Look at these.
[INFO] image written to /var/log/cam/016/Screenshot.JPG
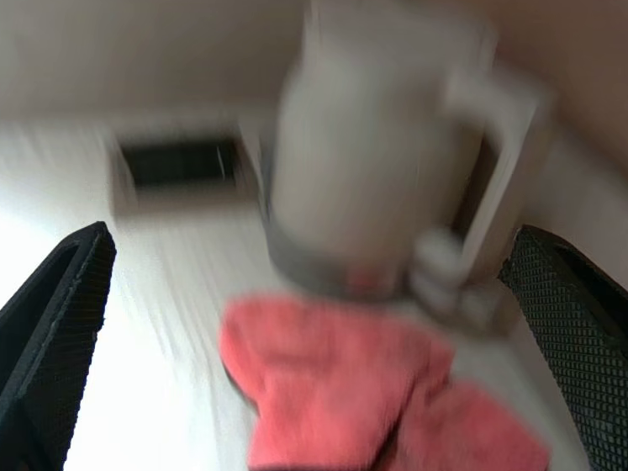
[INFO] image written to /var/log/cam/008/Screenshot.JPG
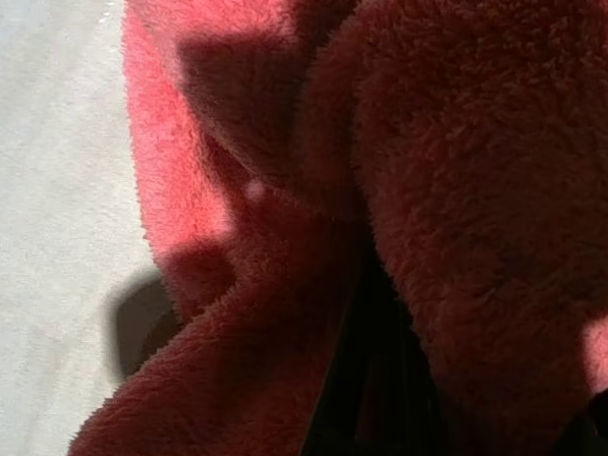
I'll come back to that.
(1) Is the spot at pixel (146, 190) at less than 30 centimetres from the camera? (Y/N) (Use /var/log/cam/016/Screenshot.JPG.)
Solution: N
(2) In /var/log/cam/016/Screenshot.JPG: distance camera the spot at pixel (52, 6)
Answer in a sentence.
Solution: I'd estimate 49.0 centimetres.
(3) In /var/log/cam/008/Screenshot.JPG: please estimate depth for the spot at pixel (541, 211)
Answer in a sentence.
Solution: That's 8.0 centimetres.
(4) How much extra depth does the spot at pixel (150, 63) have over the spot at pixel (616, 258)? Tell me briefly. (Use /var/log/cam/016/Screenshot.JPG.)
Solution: Close to 24.3 centimetres.
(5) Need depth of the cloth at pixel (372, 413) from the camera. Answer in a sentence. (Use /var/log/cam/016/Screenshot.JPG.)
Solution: That's 30.1 centimetres.
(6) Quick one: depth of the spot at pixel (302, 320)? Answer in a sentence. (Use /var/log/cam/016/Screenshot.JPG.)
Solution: It's about 35.6 centimetres away.
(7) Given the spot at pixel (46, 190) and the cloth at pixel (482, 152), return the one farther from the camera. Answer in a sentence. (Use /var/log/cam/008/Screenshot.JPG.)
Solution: The spot at pixel (46, 190) is the farther one.
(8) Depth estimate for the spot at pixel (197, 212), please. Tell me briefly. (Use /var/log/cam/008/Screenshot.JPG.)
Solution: Maybe 12.8 centimetres.
